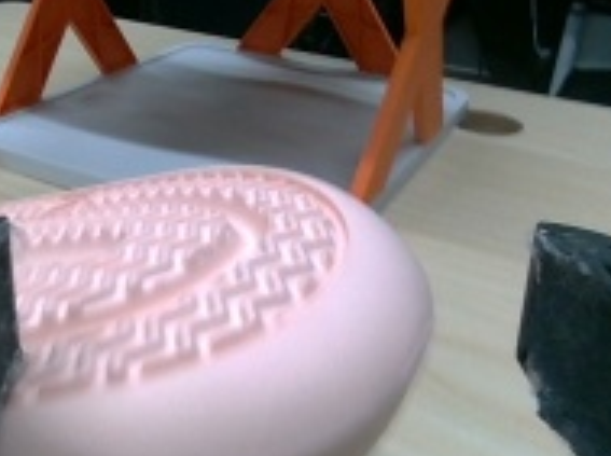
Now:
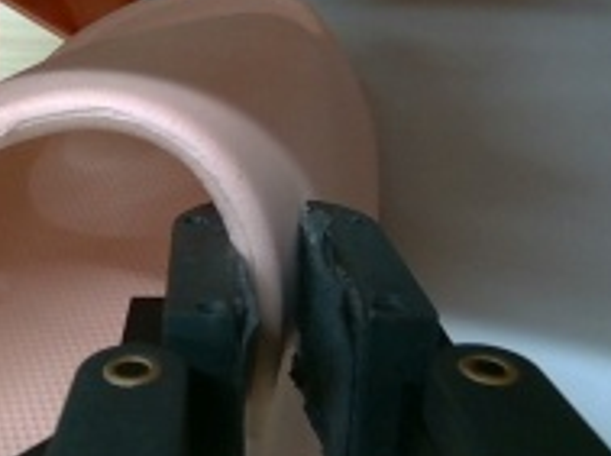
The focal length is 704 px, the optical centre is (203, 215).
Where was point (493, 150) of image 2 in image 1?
[263, 129]
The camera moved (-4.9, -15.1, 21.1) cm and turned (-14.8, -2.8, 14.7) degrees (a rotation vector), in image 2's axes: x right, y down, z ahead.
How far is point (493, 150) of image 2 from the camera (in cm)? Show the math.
Same point in image 1: (263, 129)
Lens distortion: small
Corrected for the turn = (263, 129) rotated by (14.8, 2.8, -14.7) degrees = (253, -83)
Disparity in x = 253 − 493 = -240 px
Pixels from centre = 253 − 203 = 50 px
Depth = (focal length × move right − pixels from centre × move ahead) ÷ disparity = (704 × (-4.9) − 50 × 21.1) ÷ (-240) = (-3449.6 − 1055) ÷ (-240) = -4504.6 ÷ (-240) = 18.8 cm
